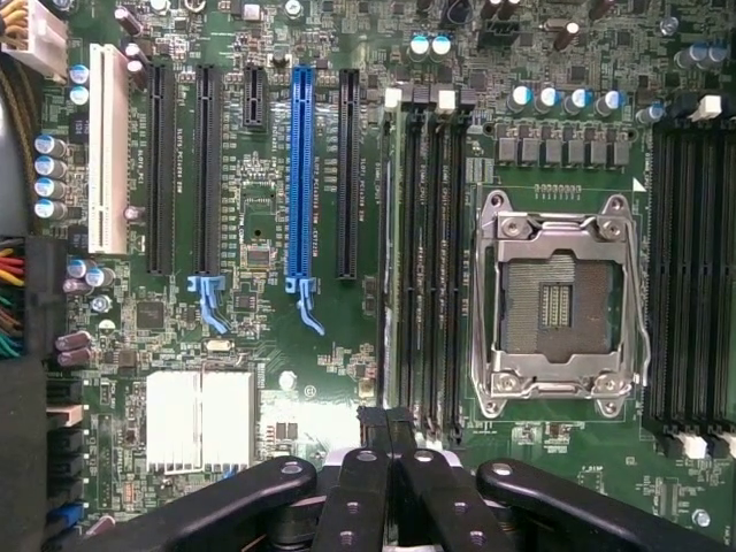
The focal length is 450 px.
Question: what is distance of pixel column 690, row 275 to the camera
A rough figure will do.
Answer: I'd say 8 in.

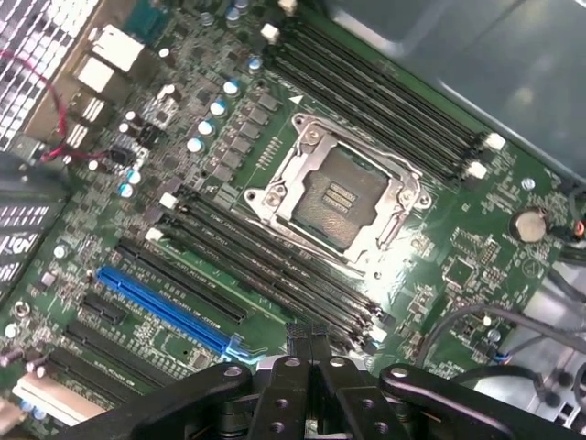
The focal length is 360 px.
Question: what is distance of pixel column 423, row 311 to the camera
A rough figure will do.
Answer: I'd say 9 in.

